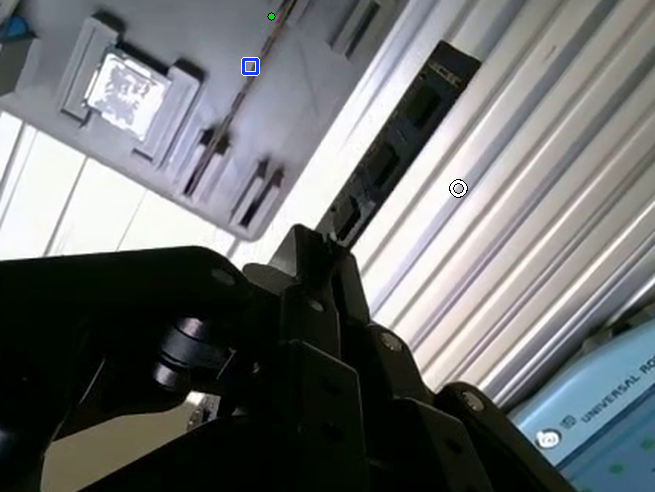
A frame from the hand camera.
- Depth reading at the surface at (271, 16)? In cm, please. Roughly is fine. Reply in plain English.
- The scene depth at the surface at (271, 16) is 32 centimetres.
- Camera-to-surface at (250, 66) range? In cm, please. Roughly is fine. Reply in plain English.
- The depth of the surface at (250, 66) is 33 centimetres.
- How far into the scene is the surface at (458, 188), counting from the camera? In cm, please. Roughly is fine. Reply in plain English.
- The surface at (458, 188) sits 37 centimetres from the camera.
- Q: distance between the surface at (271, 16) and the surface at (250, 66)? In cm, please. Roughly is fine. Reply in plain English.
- Straight-line distance, the surface at (271, 16) to the surface at (250, 66): 3 centimetres.
